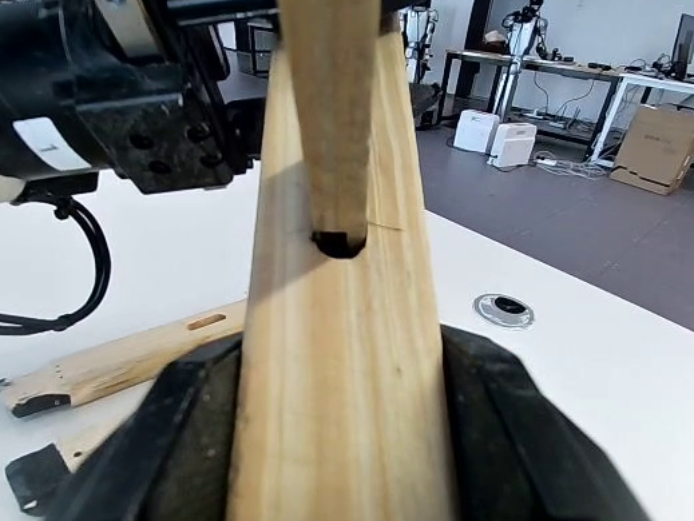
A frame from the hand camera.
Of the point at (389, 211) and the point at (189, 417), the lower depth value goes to the point at (189, 417).
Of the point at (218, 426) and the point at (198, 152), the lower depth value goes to the point at (218, 426).
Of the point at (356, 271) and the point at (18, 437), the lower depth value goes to the point at (356, 271).
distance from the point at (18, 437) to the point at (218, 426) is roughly 10.4 inches
